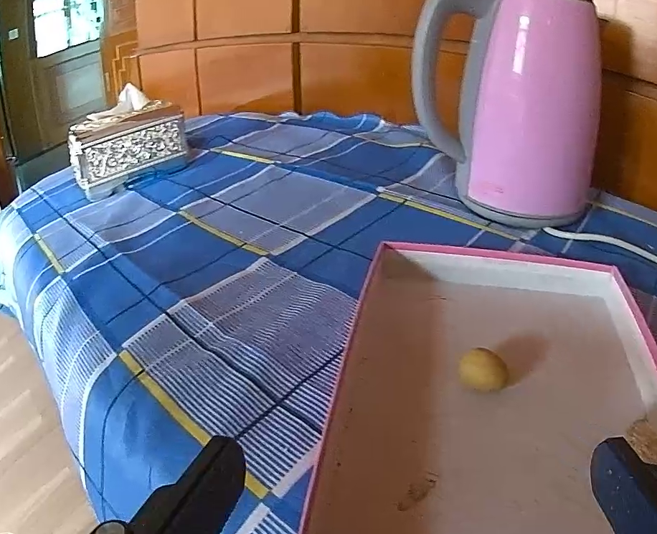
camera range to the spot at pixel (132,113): 57.8 cm
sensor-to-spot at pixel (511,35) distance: 33.3 cm
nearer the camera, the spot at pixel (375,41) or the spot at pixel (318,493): The spot at pixel (318,493)
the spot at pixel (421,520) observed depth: 17.8 cm
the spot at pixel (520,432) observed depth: 21.2 cm
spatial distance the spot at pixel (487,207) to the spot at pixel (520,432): 26.4 cm
